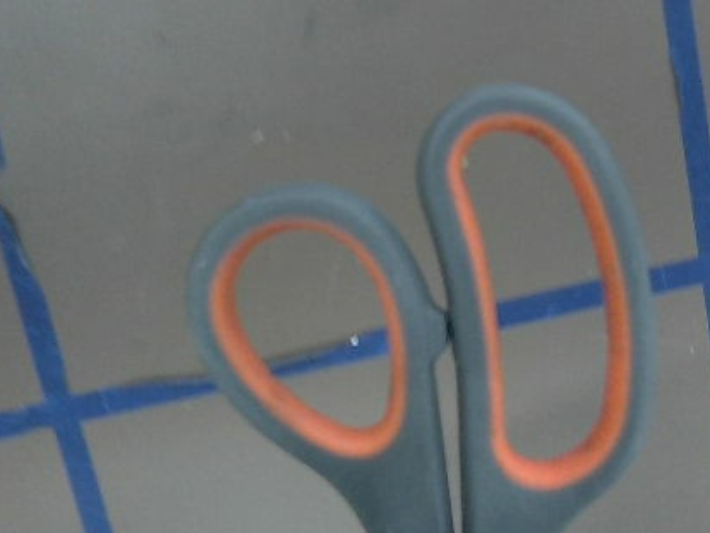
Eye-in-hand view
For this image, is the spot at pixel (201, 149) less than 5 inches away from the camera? no
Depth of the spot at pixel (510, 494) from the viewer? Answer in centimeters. I'd estimate 13.3 centimeters.
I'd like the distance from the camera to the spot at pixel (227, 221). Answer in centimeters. The spot at pixel (227, 221) sits about 25.9 centimeters away.
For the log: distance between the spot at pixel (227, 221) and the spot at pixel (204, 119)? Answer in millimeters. I'd say 38 millimeters.
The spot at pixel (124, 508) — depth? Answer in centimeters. That's 28.3 centimeters.
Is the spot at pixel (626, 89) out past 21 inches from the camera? no
